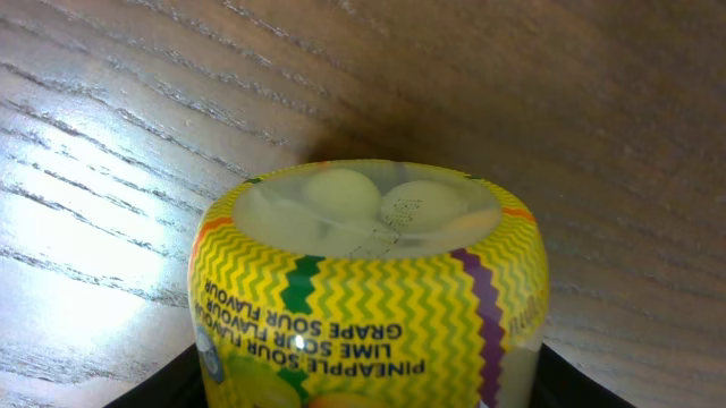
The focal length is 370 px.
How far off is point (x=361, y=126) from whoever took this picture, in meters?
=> Close to 0.09 meters.
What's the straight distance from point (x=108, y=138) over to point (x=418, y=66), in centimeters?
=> Close to 7 centimeters.
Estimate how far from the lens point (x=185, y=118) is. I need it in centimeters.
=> Estimated at 8 centimeters.
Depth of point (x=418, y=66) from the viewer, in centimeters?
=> 8 centimeters, roughly.
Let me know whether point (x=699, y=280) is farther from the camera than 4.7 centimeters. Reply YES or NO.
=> YES
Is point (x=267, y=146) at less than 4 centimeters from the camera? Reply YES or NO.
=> NO
